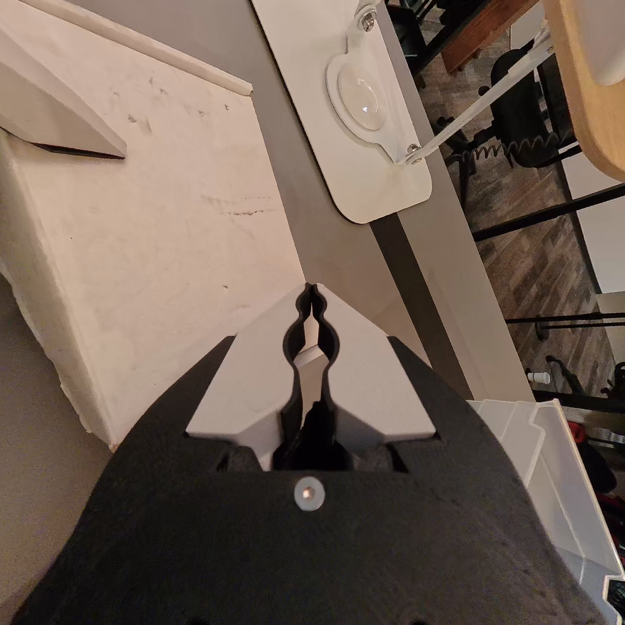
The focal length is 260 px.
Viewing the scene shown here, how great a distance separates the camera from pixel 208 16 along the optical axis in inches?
7.58

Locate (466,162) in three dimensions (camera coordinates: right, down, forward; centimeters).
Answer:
(93.4, -90.4, 158.6)

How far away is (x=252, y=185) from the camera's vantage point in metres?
0.140

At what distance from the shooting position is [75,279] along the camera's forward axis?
0.082 metres

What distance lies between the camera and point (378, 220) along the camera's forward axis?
0.882 feet

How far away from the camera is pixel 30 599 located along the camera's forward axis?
0.041 metres

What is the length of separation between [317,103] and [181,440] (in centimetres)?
28.2

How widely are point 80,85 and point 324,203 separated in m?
0.169

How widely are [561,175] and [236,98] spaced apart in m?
4.570

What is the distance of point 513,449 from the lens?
185 mm

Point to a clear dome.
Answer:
(362, 98)

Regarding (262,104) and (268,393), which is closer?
(268,393)

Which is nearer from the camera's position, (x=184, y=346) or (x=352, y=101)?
(x=184, y=346)

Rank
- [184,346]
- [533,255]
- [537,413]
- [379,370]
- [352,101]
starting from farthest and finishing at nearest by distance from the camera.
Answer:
1. [533,255]
2. [352,101]
3. [537,413]
4. [184,346]
5. [379,370]

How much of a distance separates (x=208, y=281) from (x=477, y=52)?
2760 mm

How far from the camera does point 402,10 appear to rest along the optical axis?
1505 mm

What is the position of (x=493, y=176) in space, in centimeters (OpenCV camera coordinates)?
(152.9, -114.2, 220.9)

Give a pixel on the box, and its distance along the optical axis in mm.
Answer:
(152,236), 100 mm

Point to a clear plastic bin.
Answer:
[541,473]

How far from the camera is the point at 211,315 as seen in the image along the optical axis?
0.114 metres
